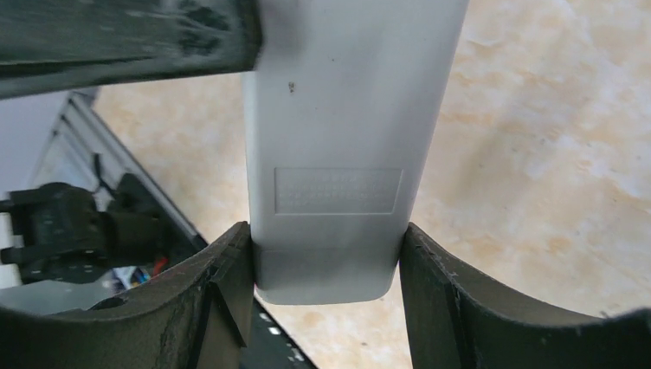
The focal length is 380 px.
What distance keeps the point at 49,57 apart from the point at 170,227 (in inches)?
16.17

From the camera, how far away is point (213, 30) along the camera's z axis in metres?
0.064

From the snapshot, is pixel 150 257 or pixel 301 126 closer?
pixel 301 126

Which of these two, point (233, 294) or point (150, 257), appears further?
point (150, 257)

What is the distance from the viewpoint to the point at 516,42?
27.6 centimetres

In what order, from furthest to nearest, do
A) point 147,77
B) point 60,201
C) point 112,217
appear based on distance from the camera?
point 112,217
point 60,201
point 147,77

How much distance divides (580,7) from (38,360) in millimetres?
335

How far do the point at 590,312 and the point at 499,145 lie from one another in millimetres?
127

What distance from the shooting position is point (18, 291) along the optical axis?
0.611 meters

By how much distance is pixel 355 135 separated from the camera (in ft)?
0.317

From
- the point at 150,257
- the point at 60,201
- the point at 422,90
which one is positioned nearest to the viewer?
the point at 422,90

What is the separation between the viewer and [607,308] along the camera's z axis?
236 millimetres

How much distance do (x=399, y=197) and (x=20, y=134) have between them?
685 mm

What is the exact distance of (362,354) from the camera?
319mm

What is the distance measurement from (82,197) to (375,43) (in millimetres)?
373

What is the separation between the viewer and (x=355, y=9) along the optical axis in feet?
0.256

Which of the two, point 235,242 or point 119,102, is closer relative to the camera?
point 235,242

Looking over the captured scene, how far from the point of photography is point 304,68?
3.34 inches

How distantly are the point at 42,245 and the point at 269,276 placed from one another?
29.8cm

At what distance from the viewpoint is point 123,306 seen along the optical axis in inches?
2.77

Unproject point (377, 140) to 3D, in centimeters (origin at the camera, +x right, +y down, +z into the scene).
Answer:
(1.4, -1.2, 9.8)

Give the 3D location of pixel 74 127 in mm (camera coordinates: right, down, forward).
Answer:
(-387, -87, 583)

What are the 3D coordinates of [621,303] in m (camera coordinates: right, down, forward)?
(0.190, 0.076, 0.232)
